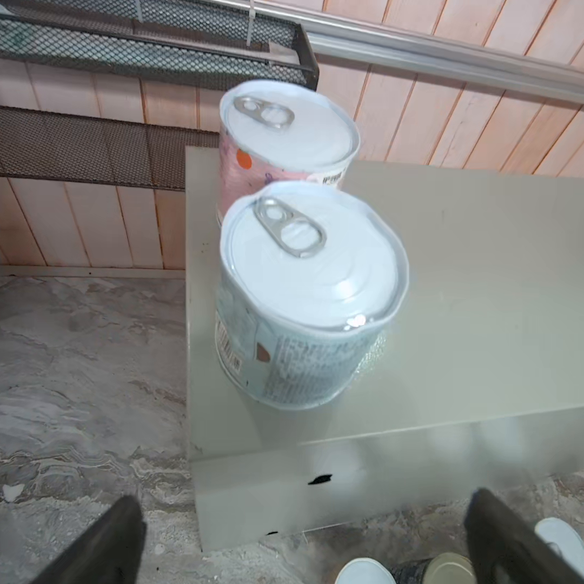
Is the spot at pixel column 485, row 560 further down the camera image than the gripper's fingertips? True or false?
true
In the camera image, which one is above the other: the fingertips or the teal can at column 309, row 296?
the teal can at column 309, row 296
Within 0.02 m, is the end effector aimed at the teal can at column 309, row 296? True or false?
false
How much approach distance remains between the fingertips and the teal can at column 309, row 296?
5.6 cm
